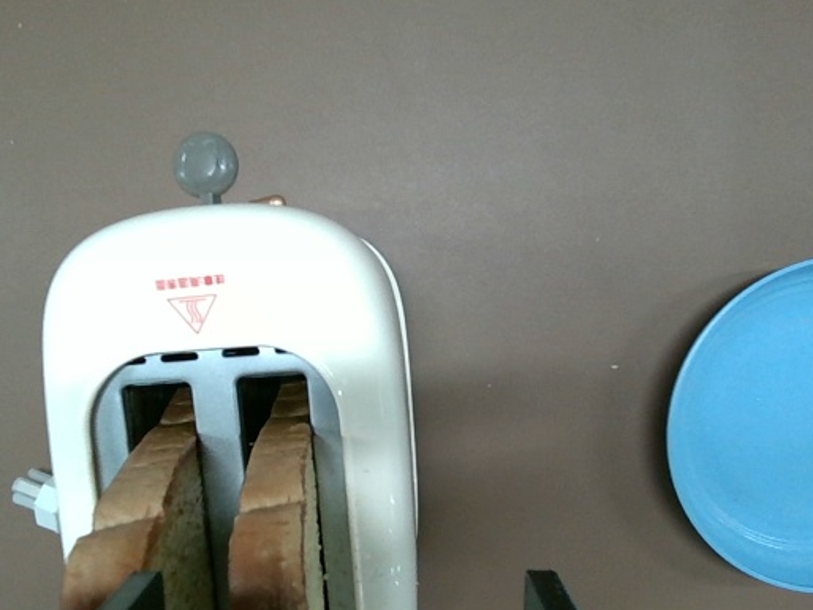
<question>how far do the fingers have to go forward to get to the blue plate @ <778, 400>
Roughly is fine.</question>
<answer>About 20 cm.</answer>
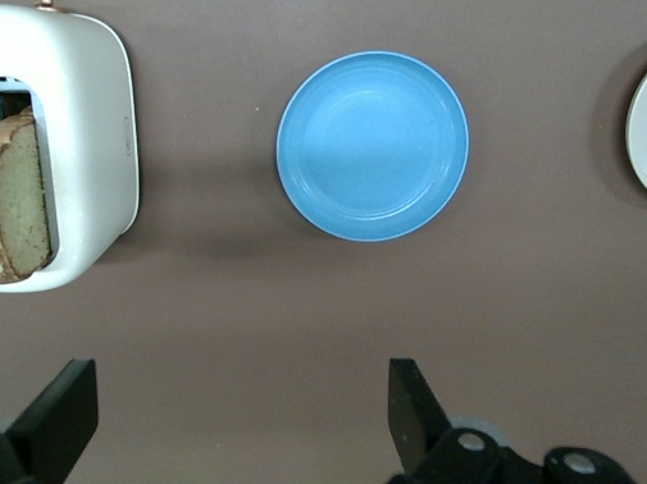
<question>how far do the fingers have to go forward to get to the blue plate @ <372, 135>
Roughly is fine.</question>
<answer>About 37 cm.</answer>
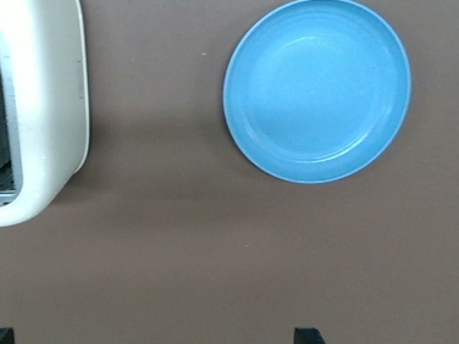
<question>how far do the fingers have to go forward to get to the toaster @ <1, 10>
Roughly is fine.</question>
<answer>About 19 cm.</answer>
